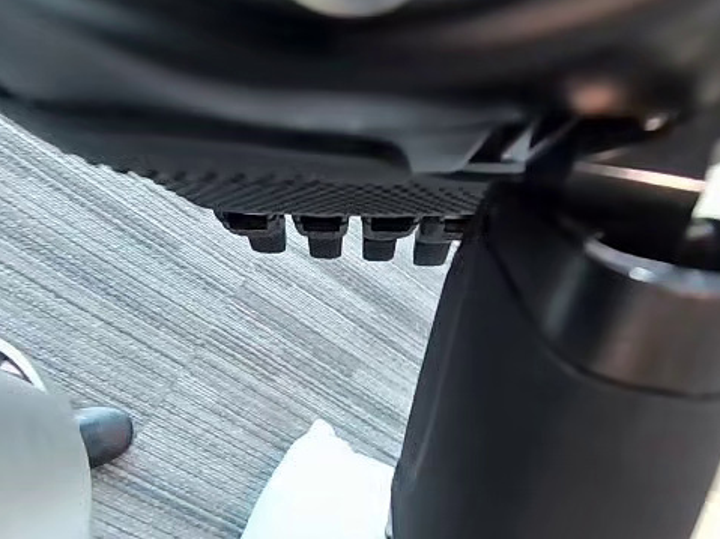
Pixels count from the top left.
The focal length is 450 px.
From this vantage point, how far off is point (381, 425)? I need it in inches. around 25.3 in
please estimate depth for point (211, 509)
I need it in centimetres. around 53.1 cm
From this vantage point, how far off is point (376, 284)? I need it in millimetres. around 706 mm
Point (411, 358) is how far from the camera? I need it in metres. around 0.694 m
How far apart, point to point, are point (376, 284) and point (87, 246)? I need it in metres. around 0.393 m
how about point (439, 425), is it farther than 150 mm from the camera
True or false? false
